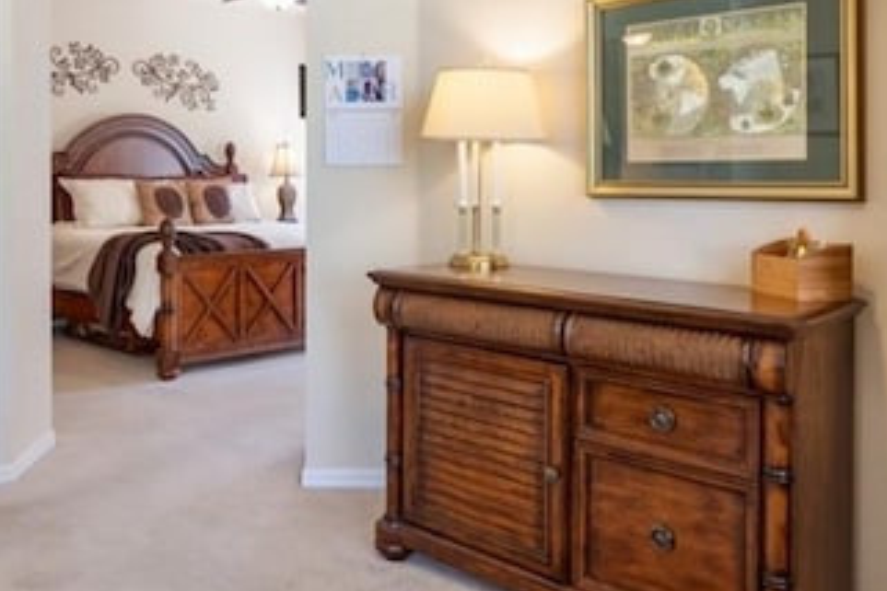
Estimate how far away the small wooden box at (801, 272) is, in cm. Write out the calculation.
Edge pixels: (750, 267), (853, 267)
Actual span ≈ 25.0 cm
Span in the image = 853 − 750 = 103 px
Focal length ≈ 900 px
Distance = focal length × actual span / span in the image = 900 × 25.0 / 103 = 218.4 cm
